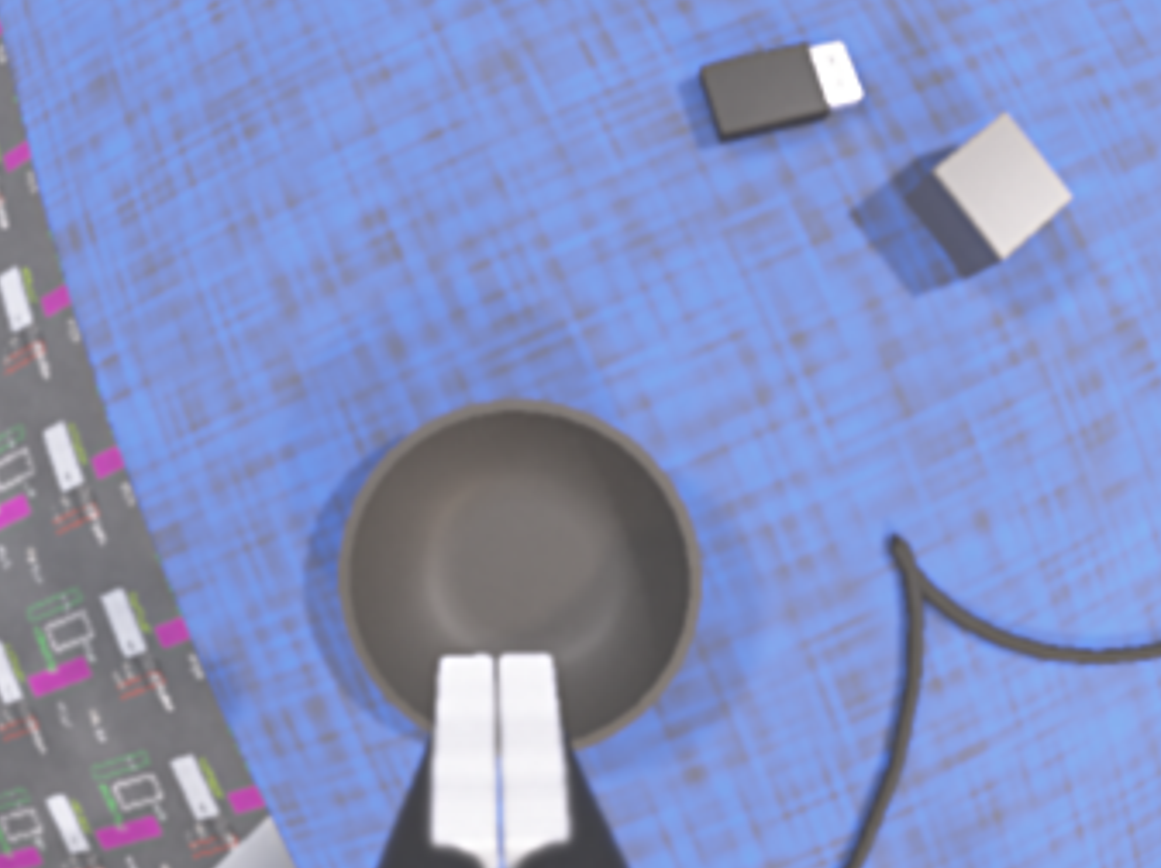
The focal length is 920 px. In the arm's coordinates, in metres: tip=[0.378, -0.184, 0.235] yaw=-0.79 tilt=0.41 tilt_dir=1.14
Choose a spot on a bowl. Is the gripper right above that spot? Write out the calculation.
Bowl: pixel (521, 563)
Going straight down, the gripper lands at: (574, 563)
Gap right in the picture ≈ -0.015 m
Gap up in the picture ≈ 0.001 m
Picture right, in the arm's axes = (cos(yaw), sin(yaw)) = (cos(-0.79), sin(-0.79)) = (0.704, -0.710)
Picture up, in the arm's axes = (-sin(yaw), cos(yaw)) = (0.710, 0.704)
Move = gap right · picture right + gap up · picture up = -0.015 · (0.704, -0.710) + 0.001 · (0.710, 0.704) = (-0.010, 0.011) m
Goal = tip + move = (0.378, -0.184) + (-0.010, 0.011) = (0.368, -0.173) m
Length of the move = √((-0.010)² + 0.011²) = 0.015 m
Lined up (within 0.02 m)? 0.015 < 0.02, so yes
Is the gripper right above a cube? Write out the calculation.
Cube: pixel (987, 198)
Going straight down, the gripper lands at: (574, 563)
Gap right in the picture ≈ 0.111 m
Gap up in the picture ≈ 0.091 m
Picture right, in the arm's axes = (cos(yaw), sin(yaw)) = (cos(-0.79), sin(-0.79)) = (0.704, -0.710)
Picture up, in the arm's axes = (-sin(yaw), cos(yaw)) = (0.710, 0.704)
Move = gap right · picture right + gap up · picture up = 0.111 · (0.704, -0.710) + 0.091 · (0.710, 0.704) = (0.143, -0.015) m
Goal = tip + move = (0.378, -0.184) + (0.143, -0.015) = (0.521, -0.199) m
Length of the move = √(0.143² + (-0.015)²) = 0.144 m
Lined up (within 0.02 m)? 0.144 ≥ 0.02, so no
